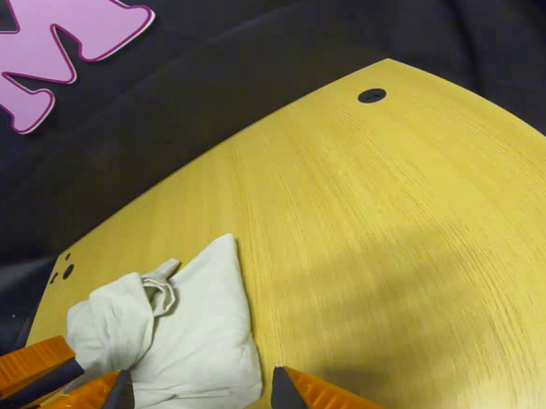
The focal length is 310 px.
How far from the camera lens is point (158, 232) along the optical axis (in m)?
0.551

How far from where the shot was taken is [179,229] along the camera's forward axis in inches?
20.29

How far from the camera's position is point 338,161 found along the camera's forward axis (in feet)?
1.411

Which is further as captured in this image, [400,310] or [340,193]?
[340,193]

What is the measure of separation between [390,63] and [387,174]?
407 mm

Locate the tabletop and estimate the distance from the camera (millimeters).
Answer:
(438, 277), 243 millimeters

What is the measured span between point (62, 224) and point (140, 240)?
33.4 centimetres

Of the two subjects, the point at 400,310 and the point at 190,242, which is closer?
the point at 400,310

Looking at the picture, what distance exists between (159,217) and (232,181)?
0.183 metres

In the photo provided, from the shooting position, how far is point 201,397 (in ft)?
0.805

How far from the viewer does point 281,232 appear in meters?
0.386

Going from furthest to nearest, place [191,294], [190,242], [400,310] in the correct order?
1. [190,242]
2. [191,294]
3. [400,310]

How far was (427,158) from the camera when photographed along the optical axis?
350mm

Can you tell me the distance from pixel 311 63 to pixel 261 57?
112 mm

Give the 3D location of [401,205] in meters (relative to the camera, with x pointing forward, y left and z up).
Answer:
(0.321, -0.145, 0.003)

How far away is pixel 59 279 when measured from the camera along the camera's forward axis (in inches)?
26.91

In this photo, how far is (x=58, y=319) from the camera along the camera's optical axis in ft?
1.751

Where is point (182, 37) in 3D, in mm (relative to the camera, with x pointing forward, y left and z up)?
(483, 143, 371)
